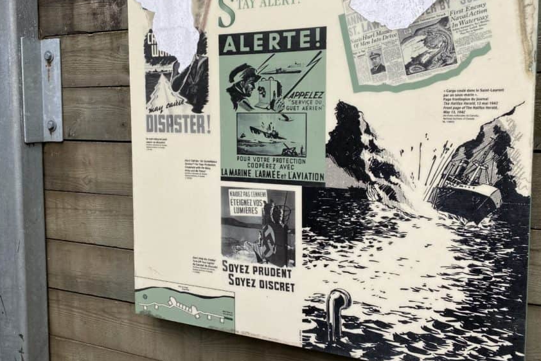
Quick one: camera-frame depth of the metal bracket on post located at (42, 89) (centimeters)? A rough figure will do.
Somewhere near 214 cm.
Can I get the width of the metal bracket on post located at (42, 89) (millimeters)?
About 118 mm, judging by the image.
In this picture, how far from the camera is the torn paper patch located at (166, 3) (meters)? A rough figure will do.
The camera is 1.90 m from the torn paper patch located at (166, 3).
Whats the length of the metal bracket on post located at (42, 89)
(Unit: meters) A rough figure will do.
0.31 m.
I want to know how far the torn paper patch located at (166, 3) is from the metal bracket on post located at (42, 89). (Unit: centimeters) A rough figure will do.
It's about 53 cm.
